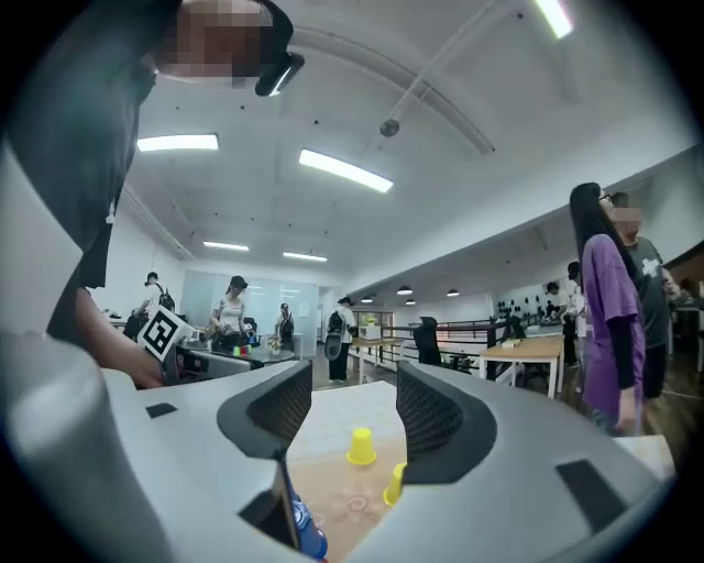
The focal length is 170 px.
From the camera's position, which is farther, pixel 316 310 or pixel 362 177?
pixel 316 310

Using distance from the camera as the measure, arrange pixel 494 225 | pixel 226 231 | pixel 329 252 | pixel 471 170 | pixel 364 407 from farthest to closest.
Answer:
1. pixel 329 252
2. pixel 226 231
3. pixel 471 170
4. pixel 494 225
5. pixel 364 407

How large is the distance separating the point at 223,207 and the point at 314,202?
94.98 inches

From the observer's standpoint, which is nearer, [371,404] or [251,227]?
[371,404]

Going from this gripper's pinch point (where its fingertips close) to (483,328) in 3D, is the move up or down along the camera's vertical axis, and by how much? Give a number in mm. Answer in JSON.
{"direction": "down", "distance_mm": 599}

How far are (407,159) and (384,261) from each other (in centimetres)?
236.0

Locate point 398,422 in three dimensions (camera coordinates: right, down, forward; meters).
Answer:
(0.161, 0.497, 0.470)

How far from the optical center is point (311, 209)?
3779mm

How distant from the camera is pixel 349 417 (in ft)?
1.710

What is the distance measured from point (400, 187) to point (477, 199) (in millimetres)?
1504

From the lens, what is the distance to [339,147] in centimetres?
223.9

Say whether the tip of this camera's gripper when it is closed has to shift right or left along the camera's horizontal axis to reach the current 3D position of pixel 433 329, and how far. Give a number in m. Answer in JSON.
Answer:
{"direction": "right", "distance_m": 1.098}

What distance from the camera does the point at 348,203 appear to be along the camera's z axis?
3.591 metres

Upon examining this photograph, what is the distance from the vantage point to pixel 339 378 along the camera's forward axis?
2904 millimetres

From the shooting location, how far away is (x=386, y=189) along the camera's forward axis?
2.081 m

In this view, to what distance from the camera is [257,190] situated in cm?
308.5

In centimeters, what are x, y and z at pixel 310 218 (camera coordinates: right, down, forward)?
(-110.4, -165.5, 414.0)

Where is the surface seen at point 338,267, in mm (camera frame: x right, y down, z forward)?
(-535, -496, 6030)

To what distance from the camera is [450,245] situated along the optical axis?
2442 mm

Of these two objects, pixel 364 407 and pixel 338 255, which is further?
pixel 338 255

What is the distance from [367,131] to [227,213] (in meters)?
4.032

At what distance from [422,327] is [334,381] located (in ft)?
6.715

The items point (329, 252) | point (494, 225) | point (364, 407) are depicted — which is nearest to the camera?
point (364, 407)

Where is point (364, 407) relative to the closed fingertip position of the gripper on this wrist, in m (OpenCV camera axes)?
(0.056, 0.474, 0.492)

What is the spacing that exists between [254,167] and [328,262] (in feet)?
12.531

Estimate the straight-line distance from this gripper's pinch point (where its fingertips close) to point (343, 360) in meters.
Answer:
3.221

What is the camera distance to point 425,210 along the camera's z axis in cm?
301.8
